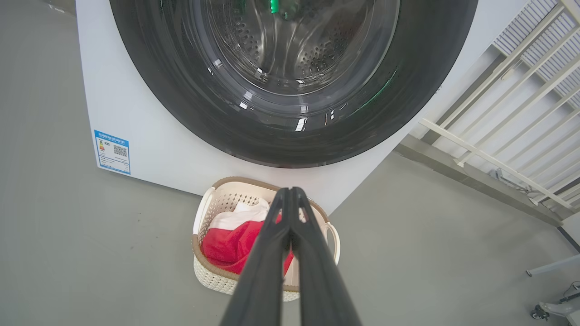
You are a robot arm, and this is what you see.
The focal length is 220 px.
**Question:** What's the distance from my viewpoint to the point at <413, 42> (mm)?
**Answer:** Close to 309 mm.

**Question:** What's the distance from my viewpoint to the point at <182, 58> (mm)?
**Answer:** Close to 328 mm.

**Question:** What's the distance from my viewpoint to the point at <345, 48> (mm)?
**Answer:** Close to 355 mm.

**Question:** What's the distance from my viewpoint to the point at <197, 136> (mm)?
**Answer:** Close to 409 mm.

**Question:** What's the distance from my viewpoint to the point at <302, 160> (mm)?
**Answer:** Close to 424 mm.

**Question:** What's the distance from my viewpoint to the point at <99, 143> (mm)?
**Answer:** Close to 449 mm.

